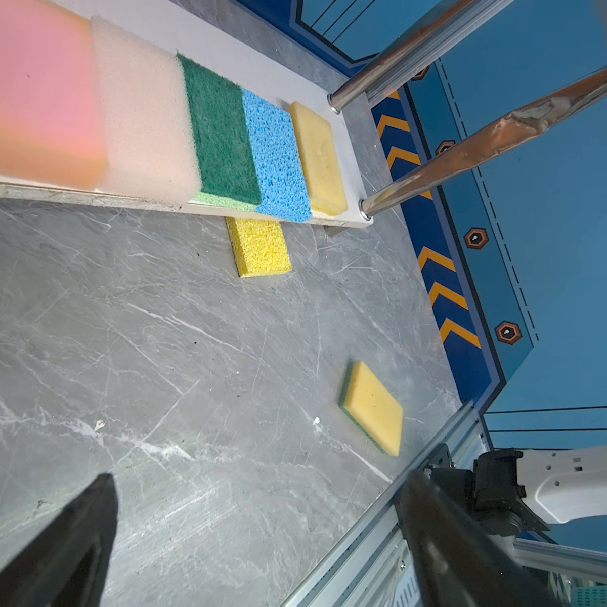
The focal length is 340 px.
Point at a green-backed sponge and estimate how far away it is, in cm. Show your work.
Pixel: (215, 97)
Edge pixels: (214, 73), (228, 207)
Apparent span = sqrt((228 - 214)^2 + (207 - 73)^2) = 135 px
Actual span ≈ 11.9 cm
Depth = focal length * actual span / apparent span = 340 * 11.9 / 135 = 30.0 cm
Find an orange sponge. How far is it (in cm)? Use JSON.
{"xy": [23, 81], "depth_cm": 18.2}
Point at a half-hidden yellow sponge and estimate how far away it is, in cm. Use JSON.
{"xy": [259, 243], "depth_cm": 39.5}
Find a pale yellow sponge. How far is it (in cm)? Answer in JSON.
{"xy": [370, 405], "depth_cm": 45.6}
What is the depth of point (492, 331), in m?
0.731
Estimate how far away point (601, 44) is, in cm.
58.9
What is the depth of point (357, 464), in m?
0.440
